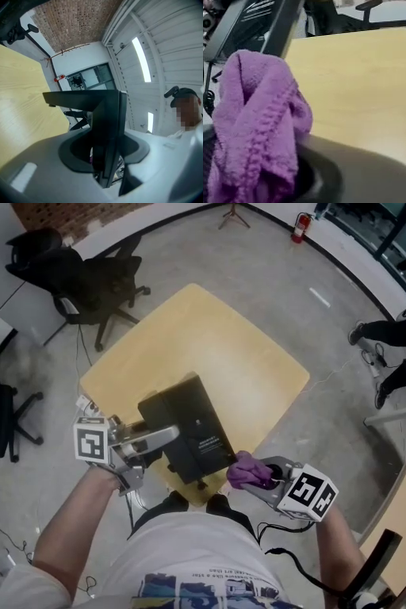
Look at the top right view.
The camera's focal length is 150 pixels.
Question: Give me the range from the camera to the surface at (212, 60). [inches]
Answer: It's about 5.2 inches away.

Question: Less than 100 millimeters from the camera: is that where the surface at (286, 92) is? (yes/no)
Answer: Yes.

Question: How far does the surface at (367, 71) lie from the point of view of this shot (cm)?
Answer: Somewhere near 43.4 centimeters.

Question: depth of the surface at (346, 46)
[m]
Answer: 0.542 meters or so.

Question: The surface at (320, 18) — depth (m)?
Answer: I'd say 1.041 meters.

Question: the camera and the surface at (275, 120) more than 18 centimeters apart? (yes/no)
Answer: No.

